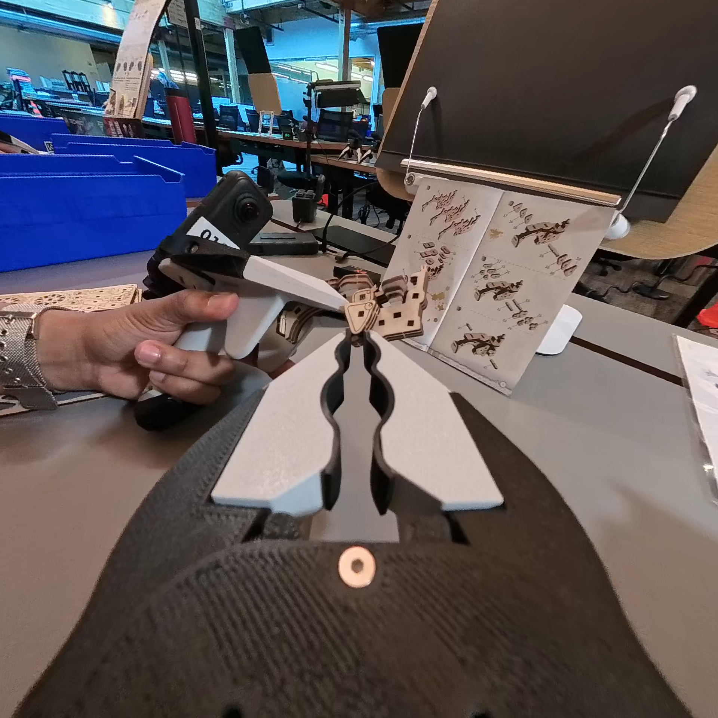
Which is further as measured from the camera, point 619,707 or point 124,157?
point 124,157

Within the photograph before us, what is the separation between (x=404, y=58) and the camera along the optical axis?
1446mm

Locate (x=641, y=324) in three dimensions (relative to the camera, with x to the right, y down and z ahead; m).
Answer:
(0.391, -0.048, 0.417)

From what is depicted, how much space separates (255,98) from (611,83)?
2.92 meters

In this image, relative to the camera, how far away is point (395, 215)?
7.073ft

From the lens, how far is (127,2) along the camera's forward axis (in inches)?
178.37

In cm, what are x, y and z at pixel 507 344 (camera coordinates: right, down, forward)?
(13.4, -1.3, 27.2)

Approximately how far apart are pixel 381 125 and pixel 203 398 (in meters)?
4.65

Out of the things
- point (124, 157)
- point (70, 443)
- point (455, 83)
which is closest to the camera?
point (70, 443)

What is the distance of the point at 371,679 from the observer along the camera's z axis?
0.04m

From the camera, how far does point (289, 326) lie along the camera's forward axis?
0.18 m

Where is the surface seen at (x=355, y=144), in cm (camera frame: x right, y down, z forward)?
(-2.2, -135.1, 189.8)

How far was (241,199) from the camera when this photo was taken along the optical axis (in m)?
0.24

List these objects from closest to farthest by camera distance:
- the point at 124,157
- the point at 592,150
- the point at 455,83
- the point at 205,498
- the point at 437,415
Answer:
the point at 205,498
the point at 437,415
the point at 592,150
the point at 455,83
the point at 124,157

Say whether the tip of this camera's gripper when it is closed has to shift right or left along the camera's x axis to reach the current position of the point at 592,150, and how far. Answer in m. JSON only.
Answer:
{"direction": "right", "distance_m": 0.190}

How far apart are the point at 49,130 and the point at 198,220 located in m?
1.32

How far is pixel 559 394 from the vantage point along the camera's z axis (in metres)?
0.28

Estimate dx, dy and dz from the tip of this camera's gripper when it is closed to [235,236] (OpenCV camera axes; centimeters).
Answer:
(-10.4, -8.9, 10.2)

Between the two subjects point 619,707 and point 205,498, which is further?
point 205,498

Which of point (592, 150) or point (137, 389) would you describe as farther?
point (592, 150)

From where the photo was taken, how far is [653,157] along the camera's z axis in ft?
0.74

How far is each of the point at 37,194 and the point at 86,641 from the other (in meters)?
0.51

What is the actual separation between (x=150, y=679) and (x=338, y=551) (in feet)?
0.09

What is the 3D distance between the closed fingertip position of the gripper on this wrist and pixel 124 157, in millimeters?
778

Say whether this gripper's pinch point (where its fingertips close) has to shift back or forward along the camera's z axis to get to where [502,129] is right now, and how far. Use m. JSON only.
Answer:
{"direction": "forward", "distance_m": 0.131}

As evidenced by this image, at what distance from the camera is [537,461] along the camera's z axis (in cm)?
21.9

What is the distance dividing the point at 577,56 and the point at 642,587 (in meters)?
0.39
